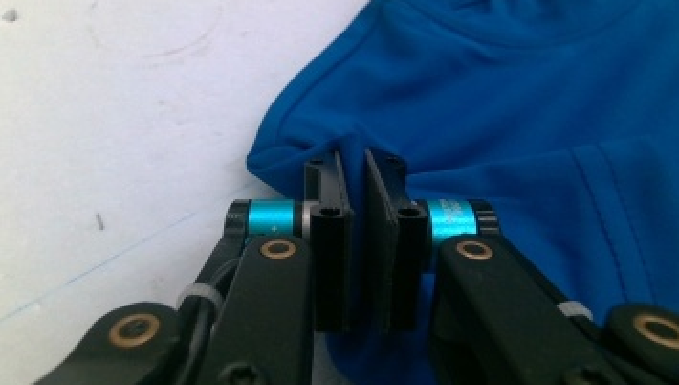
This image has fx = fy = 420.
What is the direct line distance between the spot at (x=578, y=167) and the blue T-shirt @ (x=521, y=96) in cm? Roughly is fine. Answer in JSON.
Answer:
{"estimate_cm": 3}
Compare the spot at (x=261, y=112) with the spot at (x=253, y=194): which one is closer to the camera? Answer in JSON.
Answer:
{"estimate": "spot at (x=253, y=194)"}
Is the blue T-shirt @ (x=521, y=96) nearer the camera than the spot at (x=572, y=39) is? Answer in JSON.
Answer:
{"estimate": true}
